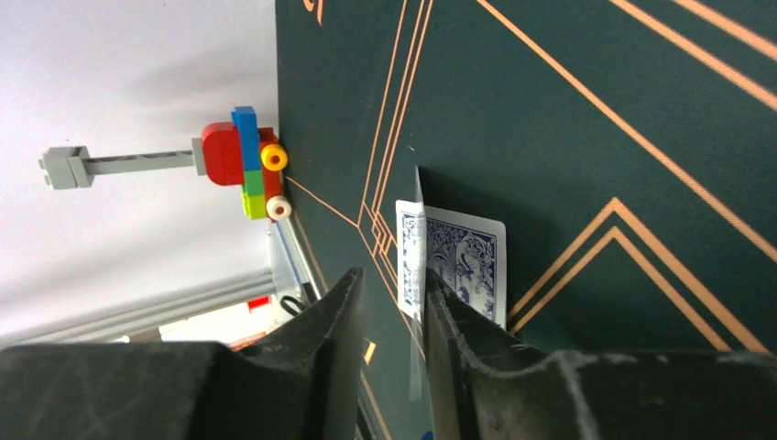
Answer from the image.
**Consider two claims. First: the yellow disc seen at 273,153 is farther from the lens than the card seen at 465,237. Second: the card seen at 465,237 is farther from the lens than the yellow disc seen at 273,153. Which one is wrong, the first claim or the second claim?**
The second claim.

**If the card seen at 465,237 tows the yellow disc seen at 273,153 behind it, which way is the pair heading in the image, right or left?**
Right.

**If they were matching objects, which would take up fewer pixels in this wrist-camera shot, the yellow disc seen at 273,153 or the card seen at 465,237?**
The yellow disc.

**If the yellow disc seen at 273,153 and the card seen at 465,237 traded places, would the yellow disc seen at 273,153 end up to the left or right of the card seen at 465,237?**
Right.

